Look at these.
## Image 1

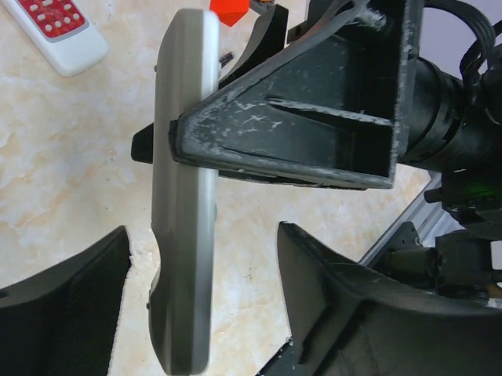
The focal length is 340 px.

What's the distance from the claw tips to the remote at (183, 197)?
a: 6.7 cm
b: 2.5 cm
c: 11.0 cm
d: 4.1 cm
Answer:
d
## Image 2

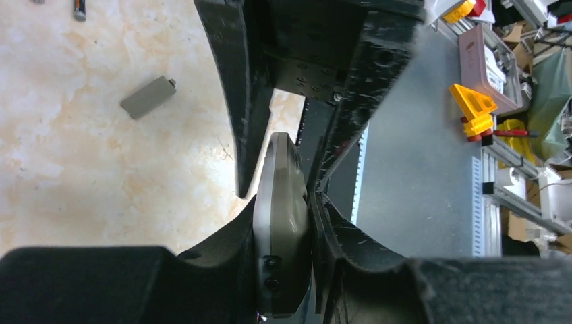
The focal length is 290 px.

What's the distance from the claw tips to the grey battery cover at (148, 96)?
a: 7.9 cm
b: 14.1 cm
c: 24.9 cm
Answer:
c
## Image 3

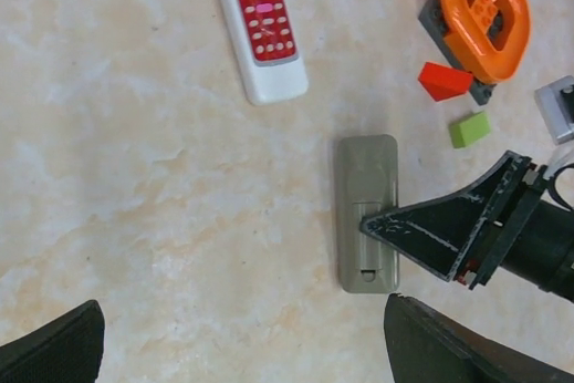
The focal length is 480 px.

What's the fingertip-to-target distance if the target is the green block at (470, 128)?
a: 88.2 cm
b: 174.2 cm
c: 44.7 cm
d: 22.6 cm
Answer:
c
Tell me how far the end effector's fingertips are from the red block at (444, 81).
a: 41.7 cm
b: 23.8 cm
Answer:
a
